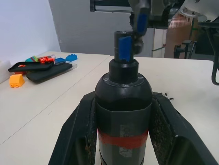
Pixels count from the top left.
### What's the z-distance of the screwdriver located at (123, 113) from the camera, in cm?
It's roughly 6.9 centimetres from the lens.

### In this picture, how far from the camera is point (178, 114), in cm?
Point (178, 114) sits about 6.6 centimetres away.

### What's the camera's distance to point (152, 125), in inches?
Approximately 3.1 inches.

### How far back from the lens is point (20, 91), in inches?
Roughly 16.0 inches from the viewpoint.

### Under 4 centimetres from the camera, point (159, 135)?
nope

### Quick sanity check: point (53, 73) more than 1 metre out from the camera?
nope

